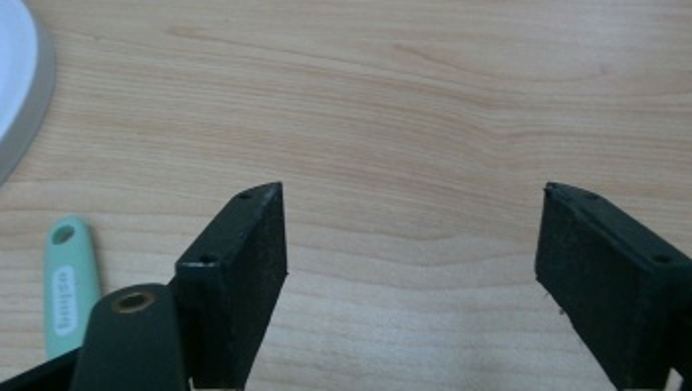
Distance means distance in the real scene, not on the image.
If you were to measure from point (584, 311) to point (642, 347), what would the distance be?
0.013m

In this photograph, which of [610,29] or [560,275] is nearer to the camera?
[560,275]

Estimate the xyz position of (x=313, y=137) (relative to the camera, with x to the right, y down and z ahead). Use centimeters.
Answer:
(-1.3, -2.5, 18.5)

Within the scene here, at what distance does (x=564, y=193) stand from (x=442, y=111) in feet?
0.341

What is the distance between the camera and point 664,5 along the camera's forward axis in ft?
0.674

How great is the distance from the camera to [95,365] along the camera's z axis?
0.184ft

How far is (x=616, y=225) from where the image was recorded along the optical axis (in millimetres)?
75

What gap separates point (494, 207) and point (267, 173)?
90mm

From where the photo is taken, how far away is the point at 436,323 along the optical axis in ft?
0.468

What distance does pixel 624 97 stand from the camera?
0.180 meters

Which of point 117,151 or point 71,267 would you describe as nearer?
point 71,267

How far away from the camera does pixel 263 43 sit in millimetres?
216

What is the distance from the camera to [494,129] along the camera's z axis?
0.584ft

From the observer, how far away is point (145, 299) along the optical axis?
0.226 feet

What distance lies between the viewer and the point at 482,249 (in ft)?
0.503

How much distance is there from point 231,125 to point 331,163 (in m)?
0.049

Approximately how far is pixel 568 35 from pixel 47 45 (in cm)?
25.4

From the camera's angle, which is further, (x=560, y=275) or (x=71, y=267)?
(x=71, y=267)

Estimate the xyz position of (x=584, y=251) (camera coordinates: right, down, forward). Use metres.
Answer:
(0.045, 0.011, 0.080)

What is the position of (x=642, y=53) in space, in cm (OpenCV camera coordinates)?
(13.9, -6.7, 19.1)

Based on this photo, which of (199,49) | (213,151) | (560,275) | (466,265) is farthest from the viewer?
(199,49)

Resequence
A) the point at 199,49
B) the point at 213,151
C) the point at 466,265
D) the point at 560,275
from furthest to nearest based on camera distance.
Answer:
the point at 199,49 → the point at 213,151 → the point at 466,265 → the point at 560,275

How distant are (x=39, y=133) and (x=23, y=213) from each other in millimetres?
41
